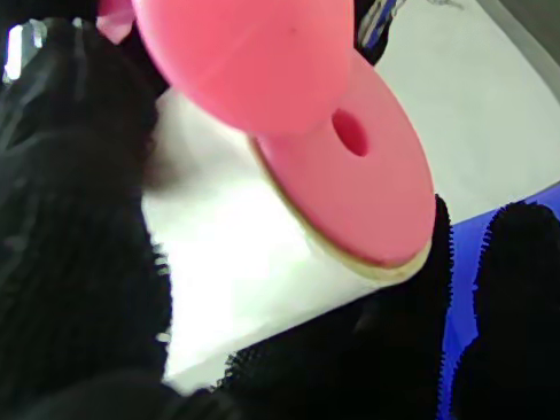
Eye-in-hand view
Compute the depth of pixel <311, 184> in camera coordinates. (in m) 0.094m
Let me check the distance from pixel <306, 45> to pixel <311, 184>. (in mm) 21mm
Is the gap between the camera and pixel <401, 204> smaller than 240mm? Yes
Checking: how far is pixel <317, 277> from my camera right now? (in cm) 9.7cm
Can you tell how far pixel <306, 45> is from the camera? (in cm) 9.5cm
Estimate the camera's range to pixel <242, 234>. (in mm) 98mm
